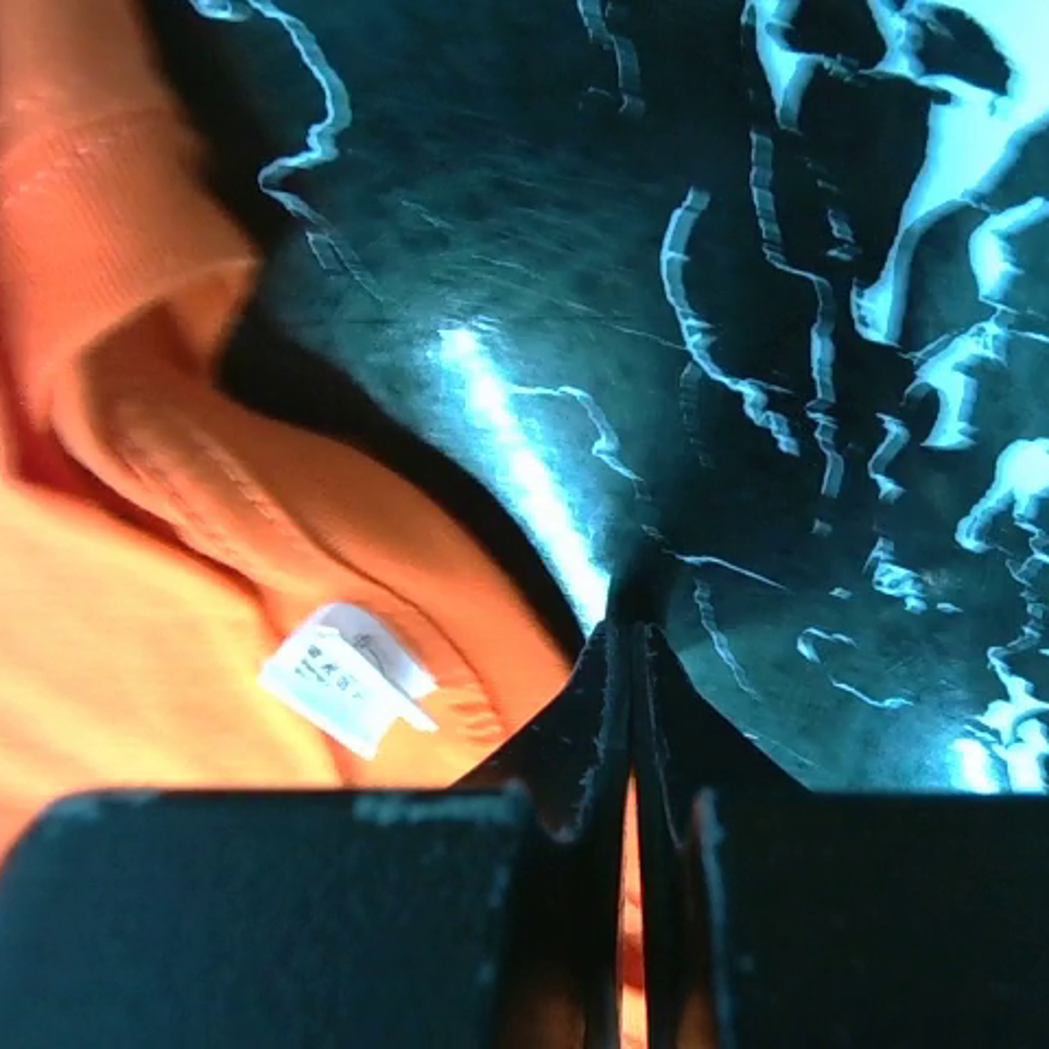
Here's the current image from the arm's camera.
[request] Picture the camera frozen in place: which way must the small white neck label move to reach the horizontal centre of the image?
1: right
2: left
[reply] 1
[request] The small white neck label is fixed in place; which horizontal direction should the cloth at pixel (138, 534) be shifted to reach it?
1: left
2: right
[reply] 2
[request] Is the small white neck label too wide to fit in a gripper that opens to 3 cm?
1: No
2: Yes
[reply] 1
